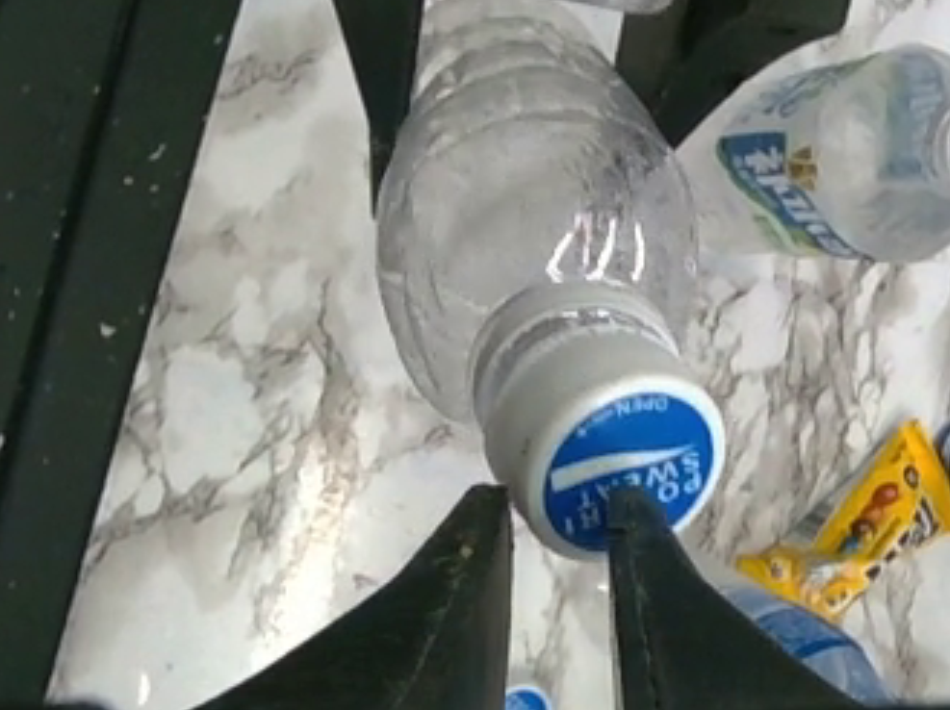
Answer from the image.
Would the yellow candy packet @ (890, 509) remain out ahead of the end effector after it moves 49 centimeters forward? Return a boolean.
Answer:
False
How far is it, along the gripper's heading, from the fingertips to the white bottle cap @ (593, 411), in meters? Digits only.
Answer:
0.007
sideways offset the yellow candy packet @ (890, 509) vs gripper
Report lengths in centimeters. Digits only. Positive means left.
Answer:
-14.2
